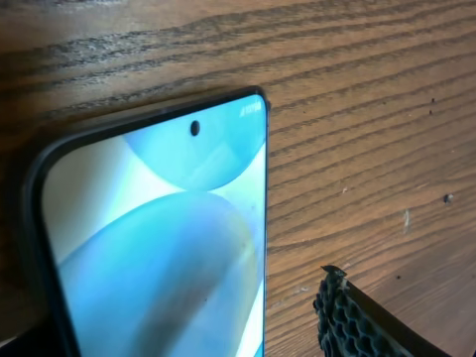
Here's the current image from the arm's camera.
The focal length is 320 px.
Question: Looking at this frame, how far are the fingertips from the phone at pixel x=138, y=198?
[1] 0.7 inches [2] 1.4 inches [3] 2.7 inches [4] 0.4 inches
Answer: 2

